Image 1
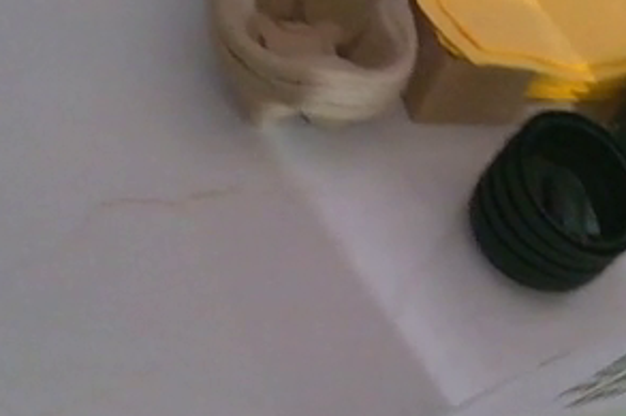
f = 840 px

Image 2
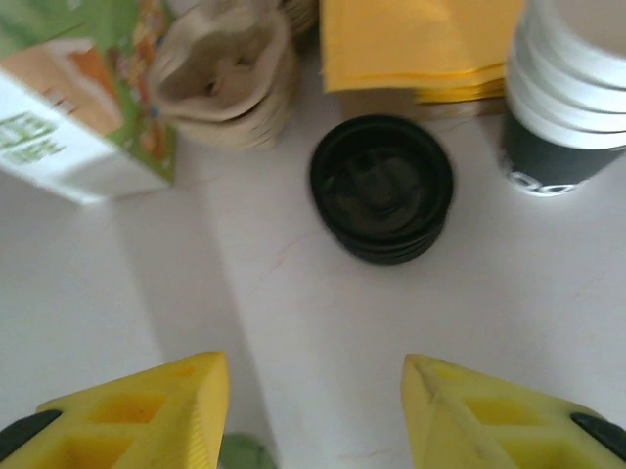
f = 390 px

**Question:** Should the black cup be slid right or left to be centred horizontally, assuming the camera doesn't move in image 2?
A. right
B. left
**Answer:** B

